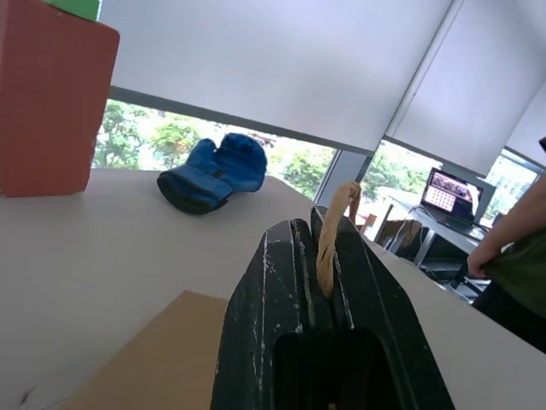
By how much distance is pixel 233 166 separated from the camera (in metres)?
0.749

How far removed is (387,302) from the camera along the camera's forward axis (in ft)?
0.198

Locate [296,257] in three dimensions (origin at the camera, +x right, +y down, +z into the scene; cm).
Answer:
(0.5, 1.0, 6.9)

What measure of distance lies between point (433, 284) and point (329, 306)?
0.723 metres

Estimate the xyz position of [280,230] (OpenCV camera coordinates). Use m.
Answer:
(0.002, 0.006, 0.078)

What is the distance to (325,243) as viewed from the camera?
0.227ft

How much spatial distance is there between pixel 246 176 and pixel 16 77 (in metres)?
0.432

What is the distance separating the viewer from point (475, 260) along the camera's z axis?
1028mm

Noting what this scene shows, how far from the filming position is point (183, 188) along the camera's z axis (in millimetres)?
591

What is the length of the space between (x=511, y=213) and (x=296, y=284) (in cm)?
110.7

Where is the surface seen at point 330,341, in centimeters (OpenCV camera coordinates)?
(1.0, 2.4, 5.9)

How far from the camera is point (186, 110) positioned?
0.929m

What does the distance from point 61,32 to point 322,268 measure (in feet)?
1.577

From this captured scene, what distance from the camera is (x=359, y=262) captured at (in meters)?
0.066

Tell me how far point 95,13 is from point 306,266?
0.496 metres

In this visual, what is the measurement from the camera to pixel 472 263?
1041 mm

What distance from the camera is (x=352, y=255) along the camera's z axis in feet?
0.220
